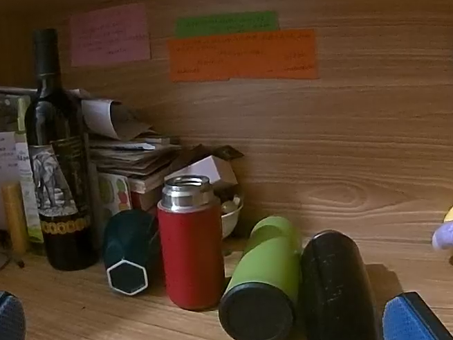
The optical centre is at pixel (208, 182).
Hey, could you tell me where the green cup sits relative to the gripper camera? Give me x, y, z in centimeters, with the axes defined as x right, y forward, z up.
(5.2, 34.1, -9.5)

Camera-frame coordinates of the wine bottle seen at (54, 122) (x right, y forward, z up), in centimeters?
(-17.1, 48.3, 6.6)

